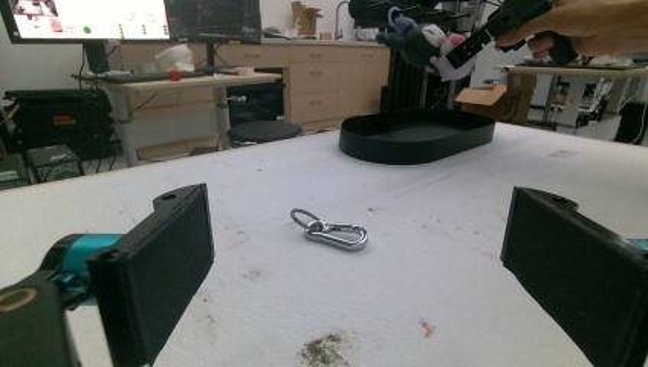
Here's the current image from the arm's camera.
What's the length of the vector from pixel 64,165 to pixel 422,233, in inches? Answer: approx. 64.6 inches
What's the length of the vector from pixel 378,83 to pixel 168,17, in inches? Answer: approx. 92.2 inches
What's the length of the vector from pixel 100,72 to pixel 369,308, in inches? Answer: approx. 71.8 inches
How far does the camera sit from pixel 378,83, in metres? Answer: approx. 3.515 metres
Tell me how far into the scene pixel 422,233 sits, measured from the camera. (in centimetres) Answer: approx. 26.4 centimetres
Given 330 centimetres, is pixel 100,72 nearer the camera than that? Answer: yes
